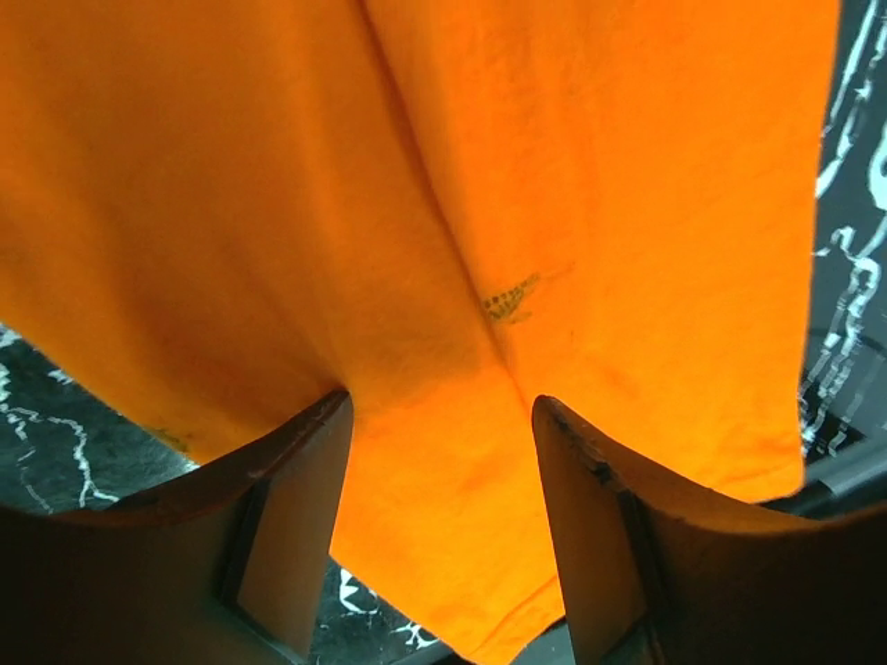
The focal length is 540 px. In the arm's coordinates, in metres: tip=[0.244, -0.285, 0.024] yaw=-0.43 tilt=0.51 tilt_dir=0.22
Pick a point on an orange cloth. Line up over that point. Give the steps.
Orange cloth: pixel (453, 211)
Going straight down, the gripper lands at: (430, 395)
Gap right in the picture ≈ 0.005 m
Gap up in the picture ≈ 0.054 m
Picture right, in the arm's axes = (cos(yaw), sin(yaw)) = (cos(-0.43), sin(-0.43)) = (0.909, -0.417)
Picture up, in the arm's axes = (-sin(yaw), cos(yaw)) = (0.417, 0.909)
Move = gap right × picture right + gap up × picture up = 0.005 × (0.909, -0.417) + 0.054 × (0.417, 0.909) = (0.027, 0.047) m
Target = tip + move = (0.244, -0.285) + (0.027, 0.047) = (0.271, -0.238) m
Length of the move = √(0.027² + 0.047²) = 0.054 m
Lined up before moving (within 0.02 m)? 0.054 ≥ 0.02, so no
